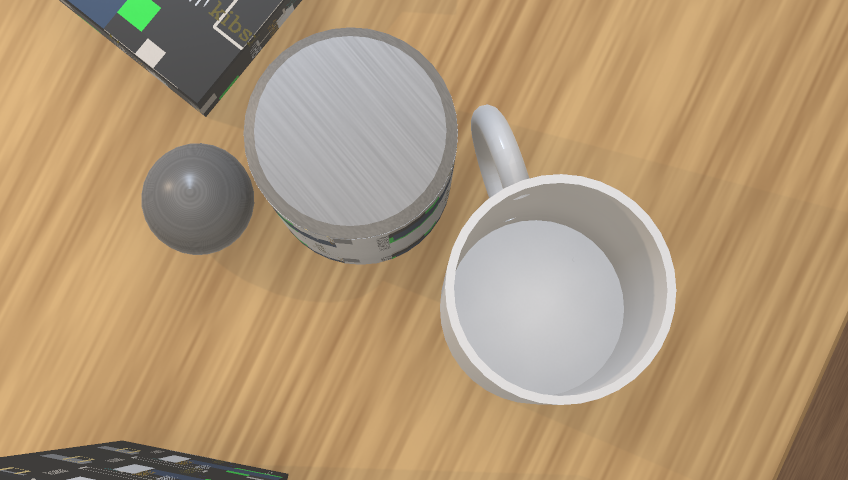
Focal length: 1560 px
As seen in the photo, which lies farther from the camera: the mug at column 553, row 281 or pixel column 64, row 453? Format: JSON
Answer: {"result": "mug at column 553, row 281"}
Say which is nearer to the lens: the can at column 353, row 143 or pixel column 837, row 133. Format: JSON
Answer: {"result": "can at column 353, row 143"}
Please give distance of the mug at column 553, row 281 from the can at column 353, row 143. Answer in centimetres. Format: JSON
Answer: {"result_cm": 13.7}
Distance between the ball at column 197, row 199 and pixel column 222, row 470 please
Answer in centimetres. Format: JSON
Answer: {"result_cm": 10.4}
